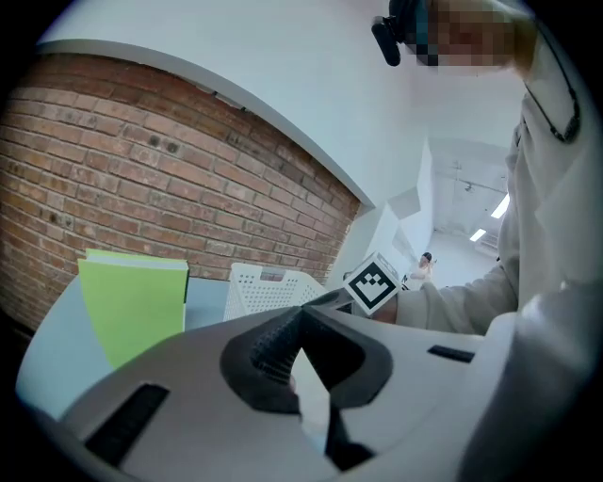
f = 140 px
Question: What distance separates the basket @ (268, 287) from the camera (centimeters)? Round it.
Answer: 40

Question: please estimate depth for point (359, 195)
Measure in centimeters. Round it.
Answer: 83

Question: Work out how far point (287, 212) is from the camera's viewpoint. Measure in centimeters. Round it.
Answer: 67

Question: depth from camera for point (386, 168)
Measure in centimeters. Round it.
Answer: 84

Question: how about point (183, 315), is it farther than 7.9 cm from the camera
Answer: Yep

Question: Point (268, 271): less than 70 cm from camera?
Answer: Yep

